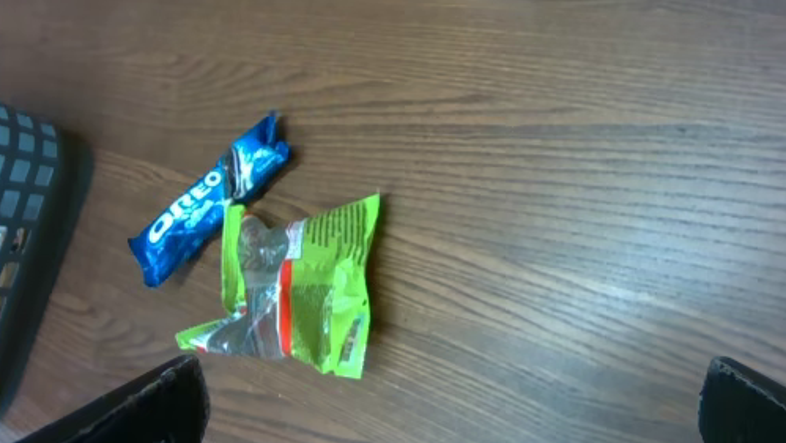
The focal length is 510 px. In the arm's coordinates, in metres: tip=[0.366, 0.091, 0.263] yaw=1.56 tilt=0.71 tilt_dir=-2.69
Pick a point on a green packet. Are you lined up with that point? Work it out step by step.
Green packet: at (292, 267)
Spot straight below the gripper: (596, 321)
Error right in the image: about -0.210 m
Error up in the image: about 0.035 m
Image right, in the arm's axes = (cos(yaw), sin(yaw)) = (cos(1.56), sin(1.56)) = (0.011, 1.000)
Image up, in the arm's axes = (-sin(yaw), cos(yaw)) = (-1.000, 0.011)
Move = error right * image right + error up * image up = -0.210 * (0.011, 1.000) + 0.035 * (-1.000, 0.011) = (-0.037, -0.210) m
New position = tip + move = (0.366, 0.091) + (-0.037, -0.210) = (0.329, -0.119) m
Length of the move = sqrt((-0.037)^2 + (-0.210)^2) = 0.213 m
Lined up (within 0.02 m)? 0.213 >= 0.02, so no
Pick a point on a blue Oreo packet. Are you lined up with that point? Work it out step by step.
Blue Oreo packet: at (174, 237)
Spot straight below the gripper: (596, 321)
Error right in the image: about -0.361 m
Error up in the image: about 0.064 m
Image right, in the arm's axes = (cos(yaw), sin(yaw)) = (cos(1.56), sin(1.56)) = (0.011, 1.000)
Image up, in the arm's axes = (-sin(yaw), cos(yaw)) = (-1.000, 0.011)
Move = error right * image right + error up * image up = -0.361 * (0.011, 1.000) + 0.064 * (-1.000, 0.011) = (-0.068, -0.360) m
New position = tip + move = (0.366, 0.091) + (-0.068, -0.360) = (0.298, -0.269) m
Length of the move = sqrt((-0.068)^2 + (-0.360)^2) = 0.366 m
Lined up (within 0.02 m)? 0.366 >= 0.02, so no
